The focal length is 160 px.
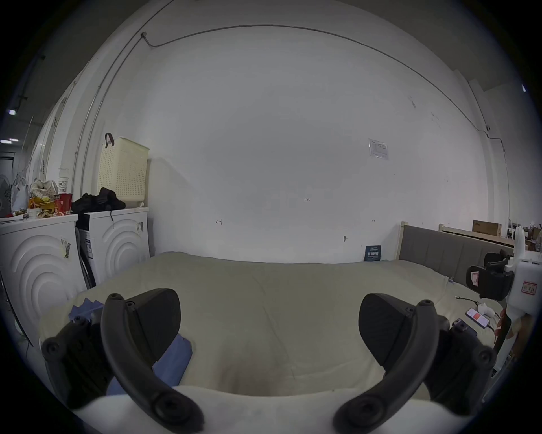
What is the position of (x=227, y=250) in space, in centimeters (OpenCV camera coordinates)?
(-33.3, 24.9, 118.1)

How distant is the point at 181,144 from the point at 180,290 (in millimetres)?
1123

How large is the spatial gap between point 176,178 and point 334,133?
4.391 ft

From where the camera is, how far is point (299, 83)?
3.526 feet

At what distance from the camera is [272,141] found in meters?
1.124

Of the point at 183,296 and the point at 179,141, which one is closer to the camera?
the point at 183,296

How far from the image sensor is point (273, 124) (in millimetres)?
1111

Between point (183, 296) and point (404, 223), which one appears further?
point (404, 223)

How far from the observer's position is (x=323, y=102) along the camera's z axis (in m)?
1.093

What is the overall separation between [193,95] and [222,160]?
30.16 inches

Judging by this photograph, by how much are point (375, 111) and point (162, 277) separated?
209.9 cm

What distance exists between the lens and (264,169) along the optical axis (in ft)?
3.744

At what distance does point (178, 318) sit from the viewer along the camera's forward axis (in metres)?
0.075

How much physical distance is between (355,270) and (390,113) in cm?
155.7

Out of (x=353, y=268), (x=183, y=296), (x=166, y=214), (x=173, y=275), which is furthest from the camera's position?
(x=166, y=214)

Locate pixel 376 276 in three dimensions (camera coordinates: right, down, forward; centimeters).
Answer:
(66.8, 37.5, 83.1)

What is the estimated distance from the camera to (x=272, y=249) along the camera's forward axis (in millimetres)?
1184

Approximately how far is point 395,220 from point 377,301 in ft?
5.087

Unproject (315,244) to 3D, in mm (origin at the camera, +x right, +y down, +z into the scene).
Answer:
(337, 206, 1187)

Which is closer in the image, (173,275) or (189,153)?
(173,275)

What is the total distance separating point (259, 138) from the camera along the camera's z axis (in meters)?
1.121

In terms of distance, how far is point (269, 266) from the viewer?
41.50 inches

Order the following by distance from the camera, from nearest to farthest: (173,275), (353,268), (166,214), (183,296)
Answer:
1. (183,296)
2. (173,275)
3. (353,268)
4. (166,214)
